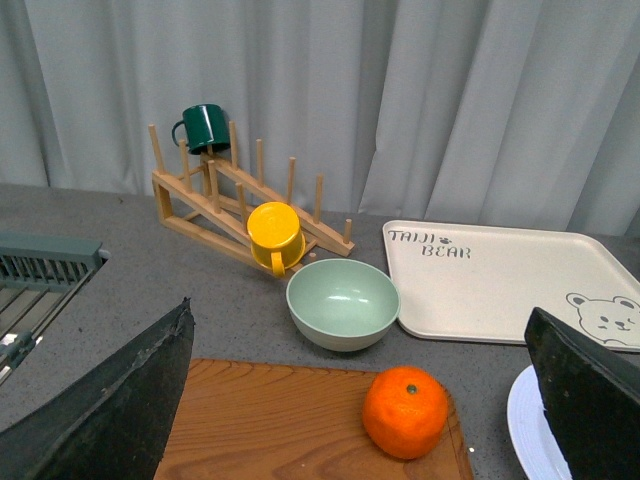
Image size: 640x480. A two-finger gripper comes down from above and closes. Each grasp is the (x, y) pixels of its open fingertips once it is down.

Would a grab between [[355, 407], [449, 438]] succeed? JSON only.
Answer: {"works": true}

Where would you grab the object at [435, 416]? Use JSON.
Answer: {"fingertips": [[356, 393], [454, 432]]}

